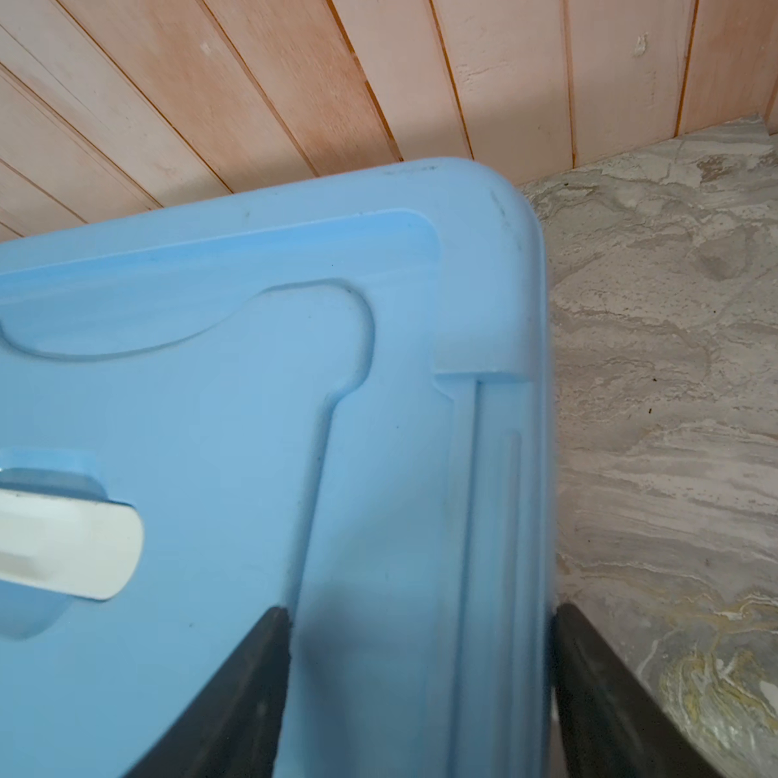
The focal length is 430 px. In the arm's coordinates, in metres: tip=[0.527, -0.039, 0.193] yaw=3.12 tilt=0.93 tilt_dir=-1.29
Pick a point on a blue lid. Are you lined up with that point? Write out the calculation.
Blue lid: pixel (264, 365)
Going straight down, the gripper lands at: (417, 628)
Error right in the image ≈ -0.048 m
Error up in the image ≈ 0.067 m
Image right, in the arm's axes = (cos(yaw), sin(yaw)) = (cos(3.12), sin(3.12)) = (-1.000, 0.022)
Image up, in the arm's axes = (-sin(yaw), cos(yaw)) = (-0.022, -1.000)
Move = error right × image right + error up × image up = -0.048 × (-1.000, 0.022) + 0.067 × (-0.022, -1.000) = (0.047, -0.068) m
Target = tip + move = (0.527, -0.039) + (0.047, -0.068) = (0.574, -0.107) m
Distance to move = √(0.047² + (-0.068)²) = 0.083 m
Lined up (within 0.02 m)? 0.083 ≥ 0.02, so no
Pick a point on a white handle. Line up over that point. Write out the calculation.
White handle: pixel (61, 544)
Going straight down, the gripper lands at: (417, 628)
Error right in the image ≈ -0.118 m
Error up in the image ≈ 0.019 m
Image right, in the arm's axes = (cos(yaw), sin(yaw)) = (cos(3.12), sin(3.12)) = (-1.000, 0.022)
Image up, in the arm's axes = (-sin(yaw), cos(yaw)) = (-0.022, -1.000)
Move = error right × image right + error up × image up = -0.118 × (-1.000, 0.022) + 0.019 × (-0.022, -1.000) = (0.118, -0.022) m
Target = tip + move = (0.527, -0.039) + (0.118, -0.022) = (0.645, -0.061) m
Distance to move = √(0.118² + (-0.022)²) = 0.120 m
Already lined up (within 0.02 m)? 0.120 ≥ 0.02, so no
